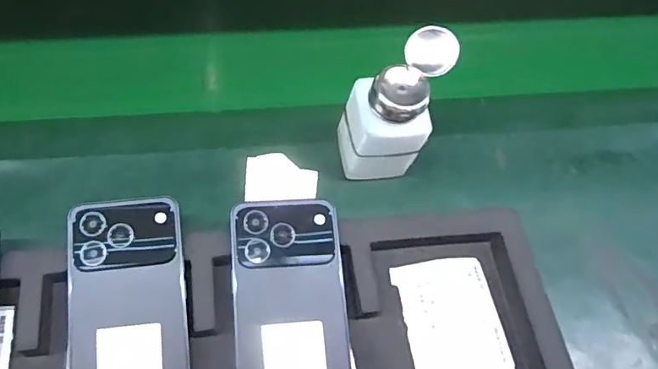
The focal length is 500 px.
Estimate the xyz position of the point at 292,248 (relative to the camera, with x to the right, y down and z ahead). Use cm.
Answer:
(-2.7, 4.5, 34.7)

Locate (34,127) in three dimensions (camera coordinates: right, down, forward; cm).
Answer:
(-25.7, -4.9, 40.6)

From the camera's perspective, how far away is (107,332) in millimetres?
309

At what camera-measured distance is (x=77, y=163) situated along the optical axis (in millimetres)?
395

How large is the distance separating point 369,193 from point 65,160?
0.257m

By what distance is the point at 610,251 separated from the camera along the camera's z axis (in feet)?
1.395

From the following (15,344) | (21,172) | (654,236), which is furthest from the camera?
(654,236)

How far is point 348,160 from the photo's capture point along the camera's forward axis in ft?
1.328

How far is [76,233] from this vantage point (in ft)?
1.051

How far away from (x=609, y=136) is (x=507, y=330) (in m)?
0.224

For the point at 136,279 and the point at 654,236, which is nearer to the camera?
the point at 136,279

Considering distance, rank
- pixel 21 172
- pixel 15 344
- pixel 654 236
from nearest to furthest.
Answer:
pixel 15 344 < pixel 21 172 < pixel 654 236

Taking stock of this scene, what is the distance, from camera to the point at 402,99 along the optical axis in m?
0.351

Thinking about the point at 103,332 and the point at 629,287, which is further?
the point at 629,287

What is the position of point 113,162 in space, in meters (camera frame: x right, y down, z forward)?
(-0.182, -0.018, 0.401)

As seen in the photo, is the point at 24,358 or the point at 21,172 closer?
the point at 24,358

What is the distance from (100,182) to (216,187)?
95 mm

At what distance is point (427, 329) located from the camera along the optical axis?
363 millimetres

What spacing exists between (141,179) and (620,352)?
0.388 meters

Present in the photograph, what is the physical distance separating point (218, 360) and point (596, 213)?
0.327 meters

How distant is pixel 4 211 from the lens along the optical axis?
0.363 meters

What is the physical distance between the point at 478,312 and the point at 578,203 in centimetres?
13.9

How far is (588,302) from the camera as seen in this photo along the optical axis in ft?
1.331
